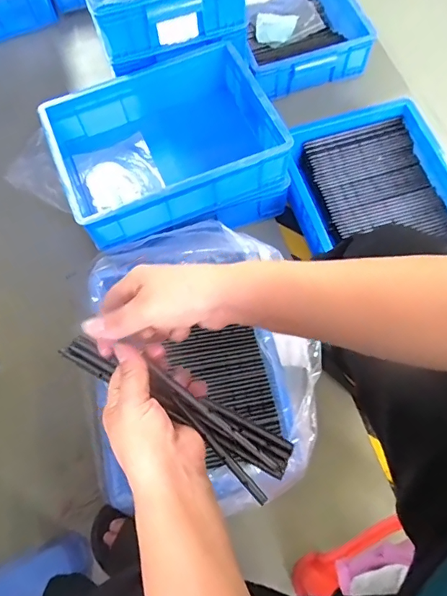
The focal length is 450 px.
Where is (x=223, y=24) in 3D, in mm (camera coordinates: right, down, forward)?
(1, -567, 926)

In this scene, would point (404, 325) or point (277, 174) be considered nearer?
point (404, 325)

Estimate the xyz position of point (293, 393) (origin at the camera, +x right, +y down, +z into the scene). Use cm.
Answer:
(11.5, 15.6, 72.7)

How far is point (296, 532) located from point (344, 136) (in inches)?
31.63

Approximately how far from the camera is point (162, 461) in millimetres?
330

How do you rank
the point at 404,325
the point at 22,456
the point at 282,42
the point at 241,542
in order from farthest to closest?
the point at 282,42
the point at 22,456
the point at 241,542
the point at 404,325

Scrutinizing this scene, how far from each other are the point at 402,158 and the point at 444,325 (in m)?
0.758

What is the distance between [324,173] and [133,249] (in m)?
0.449

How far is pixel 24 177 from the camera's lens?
0.955 meters

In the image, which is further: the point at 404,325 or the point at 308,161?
the point at 308,161

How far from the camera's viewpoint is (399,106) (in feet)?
3.242

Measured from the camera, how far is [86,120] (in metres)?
0.918

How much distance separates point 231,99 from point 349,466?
2.570 feet

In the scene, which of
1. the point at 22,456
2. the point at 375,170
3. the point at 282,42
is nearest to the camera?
the point at 22,456

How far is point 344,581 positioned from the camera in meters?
0.541

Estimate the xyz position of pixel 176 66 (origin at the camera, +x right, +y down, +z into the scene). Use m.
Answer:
(-0.098, -0.485, 0.936)

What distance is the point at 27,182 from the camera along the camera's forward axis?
0.948 metres

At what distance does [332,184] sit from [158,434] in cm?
76.1

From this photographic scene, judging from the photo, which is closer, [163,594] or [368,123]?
[163,594]

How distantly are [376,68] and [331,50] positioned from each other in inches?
7.51

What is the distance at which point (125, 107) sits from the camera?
937mm

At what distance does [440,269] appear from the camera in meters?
0.336

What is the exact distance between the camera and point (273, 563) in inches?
29.52
